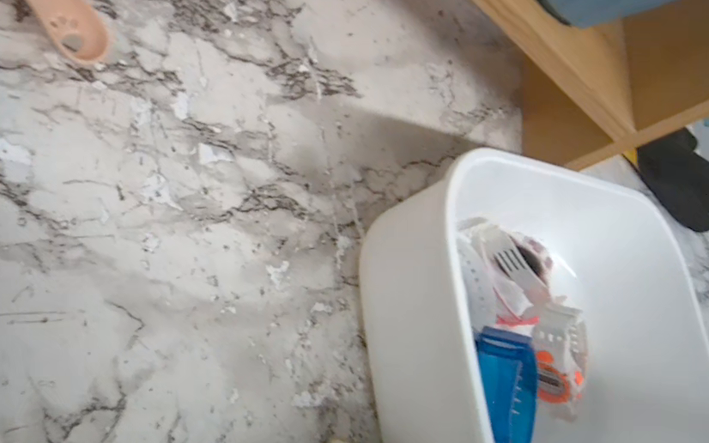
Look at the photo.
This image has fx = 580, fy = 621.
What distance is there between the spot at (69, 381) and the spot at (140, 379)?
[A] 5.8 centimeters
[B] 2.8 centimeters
[B] 2.8 centimeters
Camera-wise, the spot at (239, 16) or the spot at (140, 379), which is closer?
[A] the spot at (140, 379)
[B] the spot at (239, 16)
[A] the spot at (140, 379)
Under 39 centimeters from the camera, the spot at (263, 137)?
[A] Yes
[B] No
[A] Yes
